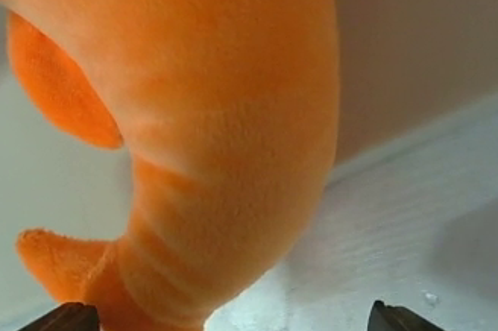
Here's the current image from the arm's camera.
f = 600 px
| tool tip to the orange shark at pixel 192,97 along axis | 11 mm |
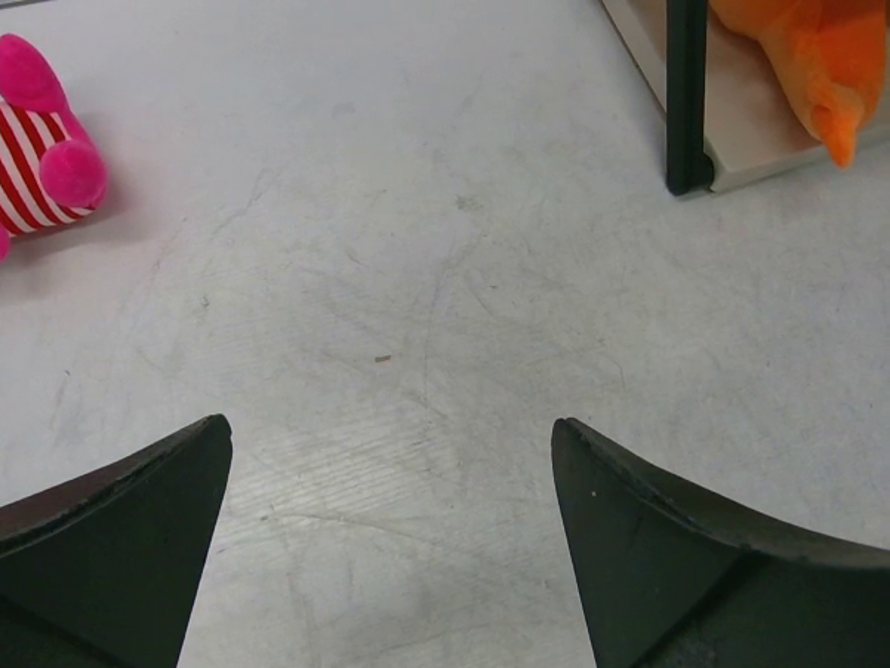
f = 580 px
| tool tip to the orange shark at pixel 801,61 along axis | 313 mm |
